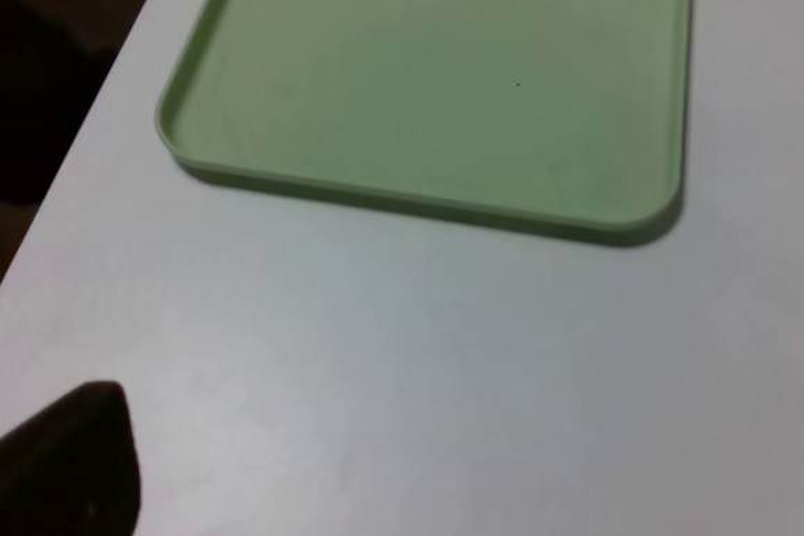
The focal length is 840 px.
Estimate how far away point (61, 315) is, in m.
0.353
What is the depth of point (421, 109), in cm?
39.7
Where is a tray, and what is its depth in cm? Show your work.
Position in the image: (445, 54)
Edges: (188, 44), (687, 68)
Span in the image = √((687 - 188)² + (68 - 44)²) = 500 px
Actual span ≈ 24.1 cm
Depth = focal length · actual span / span in the image = 840 · 24.1 / 500 = 40.5 cm
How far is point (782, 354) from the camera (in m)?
0.337
